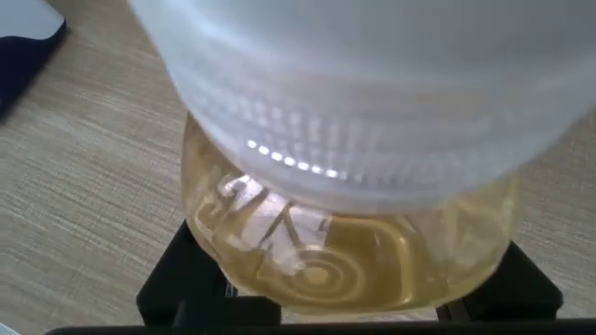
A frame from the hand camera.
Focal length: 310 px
The camera sees the surface at (128, 245) at a depth of 19 centimetres.
distance from the surface at (165, 137) to the surface at (171, 85) is roughly 4 centimetres
In camera coordinates, the surface at (84, 209) has a depth of 20 centimetres.
In this image, the depth of the surface at (115, 262) is roughly 18 centimetres.
